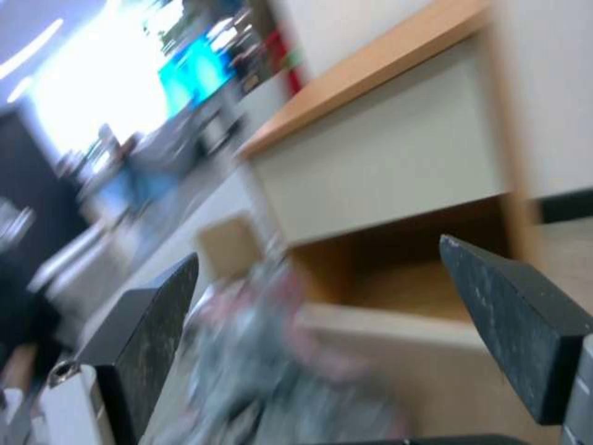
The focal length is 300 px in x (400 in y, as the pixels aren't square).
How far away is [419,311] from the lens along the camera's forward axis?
590mm

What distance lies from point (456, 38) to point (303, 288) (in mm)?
429

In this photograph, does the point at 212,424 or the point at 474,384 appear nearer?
the point at 474,384

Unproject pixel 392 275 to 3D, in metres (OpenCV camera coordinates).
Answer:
(0.223, 0.090, 0.693)

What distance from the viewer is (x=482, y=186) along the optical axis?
38.9 cm

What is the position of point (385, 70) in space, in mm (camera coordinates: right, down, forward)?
(108, -141, 364)

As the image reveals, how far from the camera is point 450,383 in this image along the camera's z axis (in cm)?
52.3

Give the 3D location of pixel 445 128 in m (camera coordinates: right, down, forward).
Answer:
(0.188, -0.091, 0.377)

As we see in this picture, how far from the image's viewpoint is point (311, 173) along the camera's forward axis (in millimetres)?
496

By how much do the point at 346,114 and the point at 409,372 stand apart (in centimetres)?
37.8

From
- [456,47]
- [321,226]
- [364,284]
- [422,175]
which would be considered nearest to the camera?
[456,47]

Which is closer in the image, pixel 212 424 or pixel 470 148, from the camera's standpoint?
pixel 470 148

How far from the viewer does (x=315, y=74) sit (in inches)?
30.77

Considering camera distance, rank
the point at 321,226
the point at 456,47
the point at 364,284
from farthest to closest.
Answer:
the point at 364,284
the point at 321,226
the point at 456,47

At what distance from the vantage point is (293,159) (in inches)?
19.55

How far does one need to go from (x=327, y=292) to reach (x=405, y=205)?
0.969 ft

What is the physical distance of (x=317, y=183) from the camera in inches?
19.64

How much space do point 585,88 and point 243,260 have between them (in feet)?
3.402

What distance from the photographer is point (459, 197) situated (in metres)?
0.410

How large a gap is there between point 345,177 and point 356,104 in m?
0.093

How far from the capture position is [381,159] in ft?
1.423

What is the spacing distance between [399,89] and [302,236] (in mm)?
265
